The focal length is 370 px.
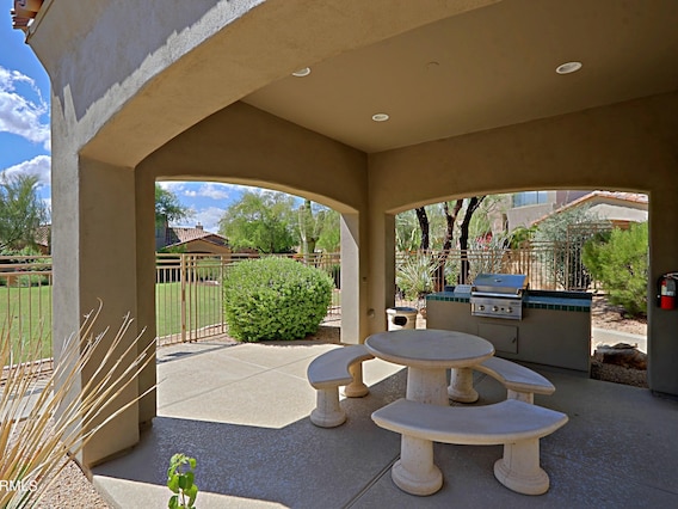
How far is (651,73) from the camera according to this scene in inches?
139

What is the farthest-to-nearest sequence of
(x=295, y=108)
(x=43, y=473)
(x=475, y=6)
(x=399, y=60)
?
1. (x=295, y=108)
2. (x=399, y=60)
3. (x=475, y=6)
4. (x=43, y=473)

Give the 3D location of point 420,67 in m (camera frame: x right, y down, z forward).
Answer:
(0.75, -1.71, 3.37)

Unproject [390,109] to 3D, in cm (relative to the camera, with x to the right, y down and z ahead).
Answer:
(61, -172, 436)

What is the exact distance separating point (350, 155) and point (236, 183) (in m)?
2.18

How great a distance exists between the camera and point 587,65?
3357 mm

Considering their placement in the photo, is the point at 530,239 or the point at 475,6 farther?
the point at 530,239

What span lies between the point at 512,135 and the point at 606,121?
3.29ft

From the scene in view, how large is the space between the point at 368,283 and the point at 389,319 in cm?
70

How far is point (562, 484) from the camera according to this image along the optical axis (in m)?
2.49

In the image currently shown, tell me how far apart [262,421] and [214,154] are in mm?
2704

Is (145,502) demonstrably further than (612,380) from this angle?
No

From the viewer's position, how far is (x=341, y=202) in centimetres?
565

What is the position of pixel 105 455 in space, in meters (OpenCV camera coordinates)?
(-1.74, 1.50, 2.70)

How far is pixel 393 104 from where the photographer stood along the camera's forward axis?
421 centimetres

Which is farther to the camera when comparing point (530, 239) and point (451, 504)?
point (530, 239)

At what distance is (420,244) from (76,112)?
36.1 ft

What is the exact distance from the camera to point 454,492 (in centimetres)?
241

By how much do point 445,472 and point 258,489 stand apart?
1.32 m

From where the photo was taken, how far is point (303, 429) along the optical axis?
10.6 ft

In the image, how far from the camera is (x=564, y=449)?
2.91 m

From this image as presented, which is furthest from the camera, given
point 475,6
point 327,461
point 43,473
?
point 327,461

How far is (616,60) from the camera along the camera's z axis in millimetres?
3289
